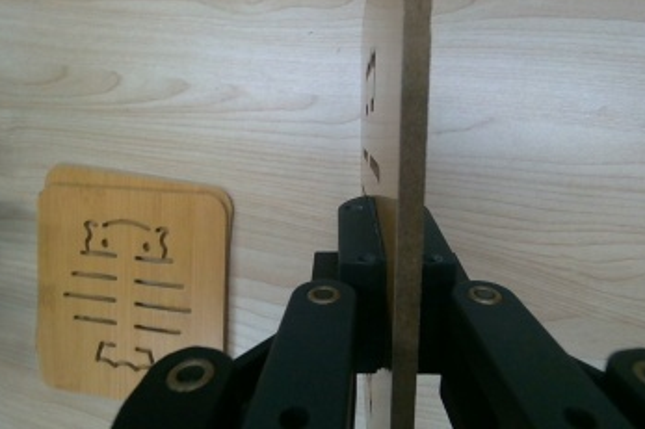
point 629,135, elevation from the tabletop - 0.0 in.
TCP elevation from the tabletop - 4.6 in.
